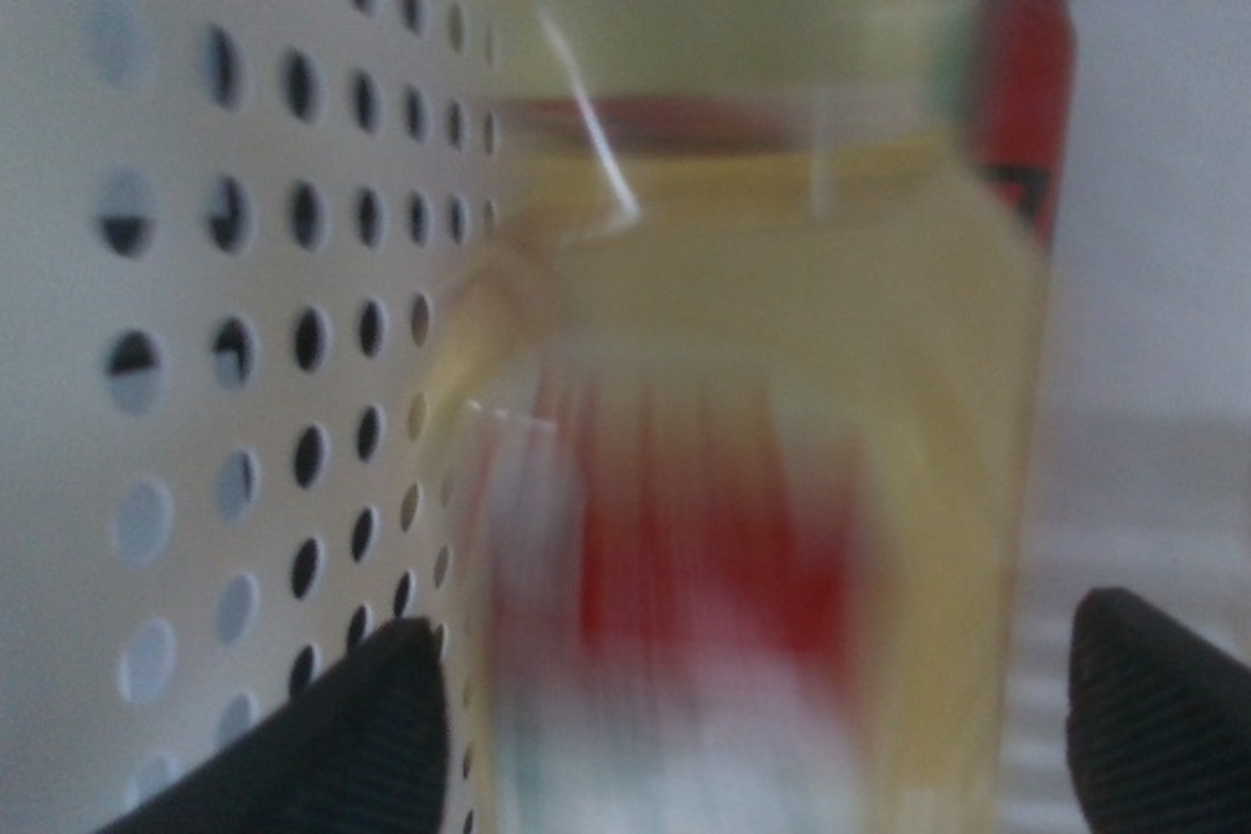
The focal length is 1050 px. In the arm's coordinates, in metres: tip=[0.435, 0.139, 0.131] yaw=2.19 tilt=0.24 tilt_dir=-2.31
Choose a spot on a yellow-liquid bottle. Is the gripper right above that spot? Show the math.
Yellow-liquid bottle: at (756, 418)
Spot straight below the gripper: (781, 509)
Error right in the picture ≈ -0.005 m
Error up in the picture ≈ 0.018 m
Picture right, in the arm's axes = (cos(yaw), sin(yaw)) = (cos(2.19), sin(2.19)) = (-0.580, 0.814)
Picture up, in the arm's axes = (-sin(yaw), cos(yaw)) = (-0.814, -0.580)
Move = error right × picture right + error up × picture up = -0.005 × (-0.580, 0.814) + 0.018 × (-0.814, -0.580) = (-0.012, -0.015) m
New position = tip + move = (0.435, 0.139) + (-0.012, -0.015) = (0.423, 0.124) m
Distance to move = √((-0.012)² + (-0.015)²) = 0.019 m
Lined up (within 0.02 m)? 0.019 < 0.02, so yes
